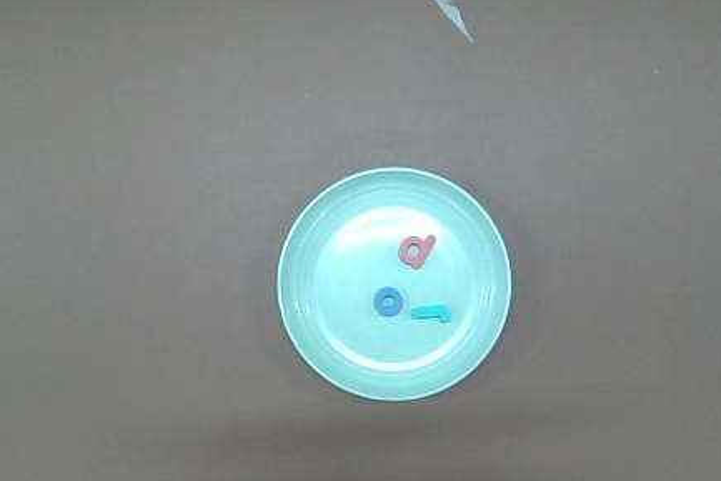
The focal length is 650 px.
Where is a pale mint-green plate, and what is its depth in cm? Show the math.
Location: (383, 345)
Opposite edges: (278, 284), (510, 284)
Size in pixels = 510 − 278 = 232 px
Actual size ≈ 19.6 cm
Depth = focal length × actual size ÷ size in pixels = 650 × 19.6 ÷ 232 = 54.9 cm
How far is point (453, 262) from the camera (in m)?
0.562
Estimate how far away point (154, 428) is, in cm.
59.0
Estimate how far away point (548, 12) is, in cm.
54.8
